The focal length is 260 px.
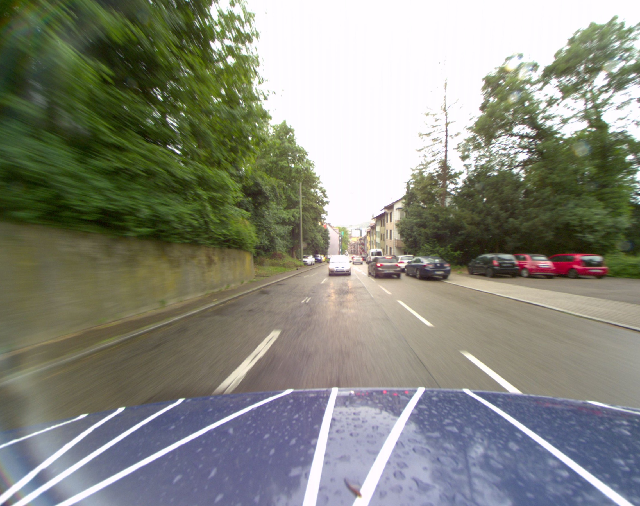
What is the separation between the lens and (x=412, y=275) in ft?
56.4

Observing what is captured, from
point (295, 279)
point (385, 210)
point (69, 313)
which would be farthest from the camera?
point (385, 210)

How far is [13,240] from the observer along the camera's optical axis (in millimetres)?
4657

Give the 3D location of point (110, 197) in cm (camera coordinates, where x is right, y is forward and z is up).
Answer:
(-465, 609, 123)

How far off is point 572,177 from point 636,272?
34.2 ft

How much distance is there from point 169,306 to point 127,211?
3.32 metres

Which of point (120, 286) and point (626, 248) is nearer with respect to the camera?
point (120, 286)

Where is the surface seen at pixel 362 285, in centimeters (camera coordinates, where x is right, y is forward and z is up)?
(228, 1321, -173)

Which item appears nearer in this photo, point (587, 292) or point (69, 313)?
point (69, 313)

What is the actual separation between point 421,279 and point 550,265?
7.36 m

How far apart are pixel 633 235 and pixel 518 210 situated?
15645 mm

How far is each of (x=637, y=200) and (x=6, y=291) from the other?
124 feet

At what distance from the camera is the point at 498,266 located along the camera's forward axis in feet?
47.0

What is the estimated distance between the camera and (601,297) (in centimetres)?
842

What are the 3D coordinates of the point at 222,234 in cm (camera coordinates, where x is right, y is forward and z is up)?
(-389, 1065, 71)

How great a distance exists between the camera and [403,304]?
8.21 metres

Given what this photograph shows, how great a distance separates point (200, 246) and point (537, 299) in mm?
12466

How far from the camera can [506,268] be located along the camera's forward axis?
14.3m

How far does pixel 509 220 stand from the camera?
18787 mm

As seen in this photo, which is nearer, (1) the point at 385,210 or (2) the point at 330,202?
(1) the point at 385,210

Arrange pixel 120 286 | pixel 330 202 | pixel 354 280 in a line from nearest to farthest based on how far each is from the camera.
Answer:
1. pixel 120 286
2. pixel 354 280
3. pixel 330 202

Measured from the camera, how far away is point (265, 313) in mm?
7679

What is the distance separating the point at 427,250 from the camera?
2322 cm
